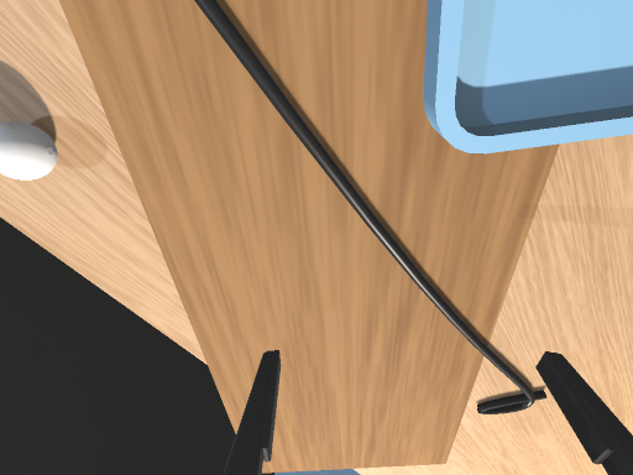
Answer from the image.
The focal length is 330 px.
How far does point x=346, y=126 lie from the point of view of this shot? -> roughly 15.4 centimetres
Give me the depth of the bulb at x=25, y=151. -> roughly 13.7 centimetres
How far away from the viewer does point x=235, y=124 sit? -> roughly 15.3 centimetres
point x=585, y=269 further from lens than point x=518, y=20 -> yes
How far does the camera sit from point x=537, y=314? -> roughly 23.0 centimetres
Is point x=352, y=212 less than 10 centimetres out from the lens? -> no
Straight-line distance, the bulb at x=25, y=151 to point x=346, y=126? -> roughly 13.6 centimetres
